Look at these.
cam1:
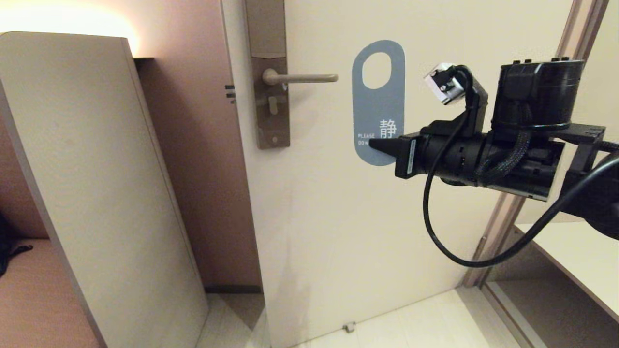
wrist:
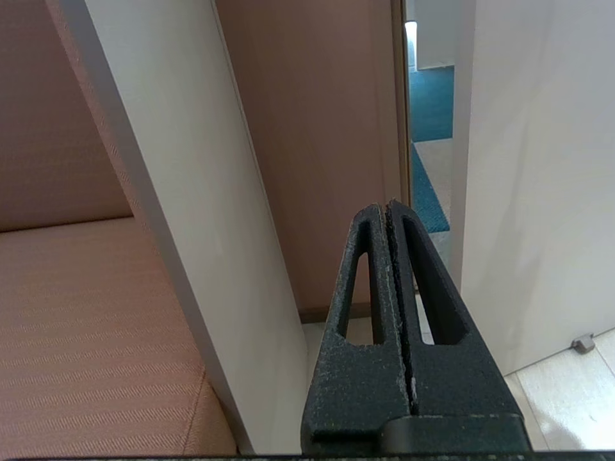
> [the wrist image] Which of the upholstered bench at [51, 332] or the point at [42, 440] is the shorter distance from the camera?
the point at [42, 440]
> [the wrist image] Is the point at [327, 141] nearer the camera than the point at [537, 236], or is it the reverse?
the point at [537, 236]
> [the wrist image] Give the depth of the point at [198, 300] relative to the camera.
~441 millimetres
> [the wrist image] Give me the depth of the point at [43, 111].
~685 millimetres
